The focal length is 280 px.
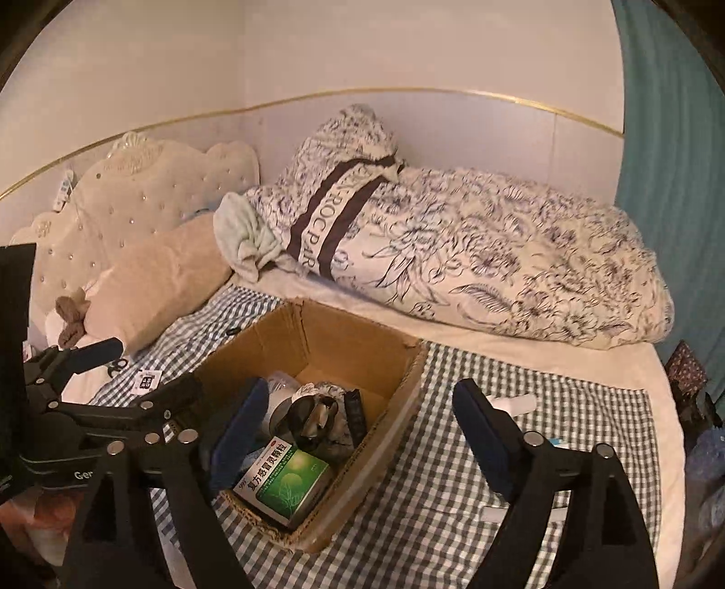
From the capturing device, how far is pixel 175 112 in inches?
40.80

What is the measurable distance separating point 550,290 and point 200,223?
99.5 cm

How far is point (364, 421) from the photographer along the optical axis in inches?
15.13

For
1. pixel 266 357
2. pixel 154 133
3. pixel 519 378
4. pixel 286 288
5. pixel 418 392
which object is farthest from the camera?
pixel 154 133

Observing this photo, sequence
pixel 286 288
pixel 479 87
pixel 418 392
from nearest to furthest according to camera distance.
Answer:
pixel 418 392
pixel 286 288
pixel 479 87

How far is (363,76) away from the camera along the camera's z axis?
1.052 metres

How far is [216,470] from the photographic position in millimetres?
68

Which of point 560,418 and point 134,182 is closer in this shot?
point 560,418

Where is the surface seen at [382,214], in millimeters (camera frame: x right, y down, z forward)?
(43, -178, 605)

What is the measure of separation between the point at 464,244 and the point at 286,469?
0.524 metres

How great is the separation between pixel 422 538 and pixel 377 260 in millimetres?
504

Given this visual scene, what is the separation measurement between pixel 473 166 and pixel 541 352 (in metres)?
0.887

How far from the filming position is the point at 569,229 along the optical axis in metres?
0.605

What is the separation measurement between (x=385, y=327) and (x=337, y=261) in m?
0.288

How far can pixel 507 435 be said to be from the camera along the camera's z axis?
0.265 feet

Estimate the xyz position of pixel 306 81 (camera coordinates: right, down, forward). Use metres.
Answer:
(-0.302, -1.159, 1.182)

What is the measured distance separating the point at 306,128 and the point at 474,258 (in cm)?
126.9

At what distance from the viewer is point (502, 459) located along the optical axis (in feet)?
0.245

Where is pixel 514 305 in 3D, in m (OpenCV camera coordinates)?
(0.310, 0.020, 0.513)

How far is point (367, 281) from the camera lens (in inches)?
23.61

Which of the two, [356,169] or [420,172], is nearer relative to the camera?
[356,169]

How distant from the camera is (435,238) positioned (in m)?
0.579
